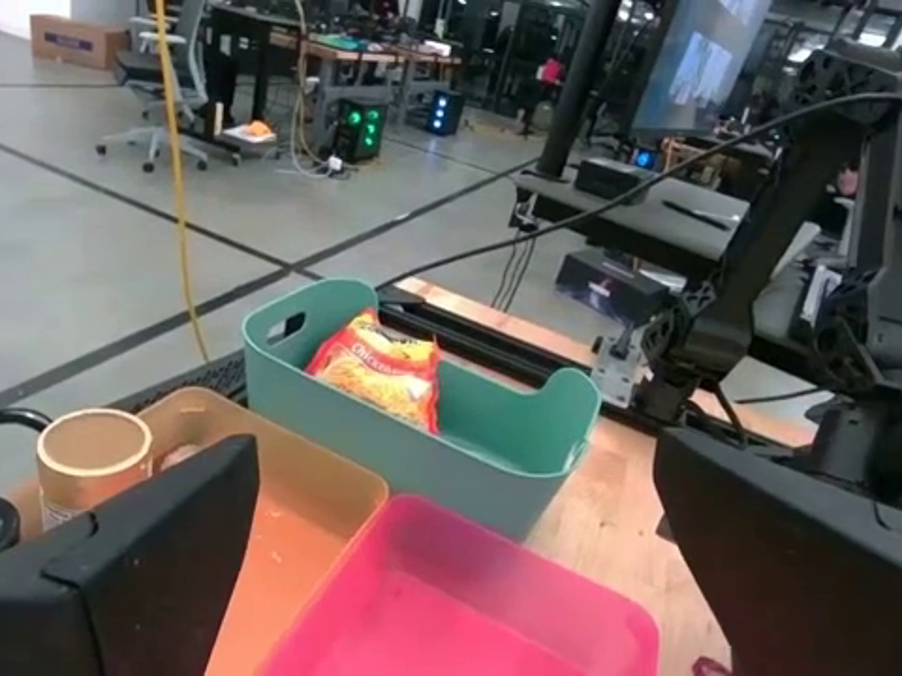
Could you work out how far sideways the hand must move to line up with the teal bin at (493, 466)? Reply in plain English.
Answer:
Best guess: 5.1 centimetres right.
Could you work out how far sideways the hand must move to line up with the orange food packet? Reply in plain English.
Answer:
Best guess: 2.8 centimetres left.
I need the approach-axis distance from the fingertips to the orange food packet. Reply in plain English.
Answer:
Estimated 39.9 centimetres.
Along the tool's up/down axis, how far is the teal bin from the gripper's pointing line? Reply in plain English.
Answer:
14.9 centimetres down in the tool frame.
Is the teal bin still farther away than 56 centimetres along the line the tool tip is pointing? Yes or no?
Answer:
no
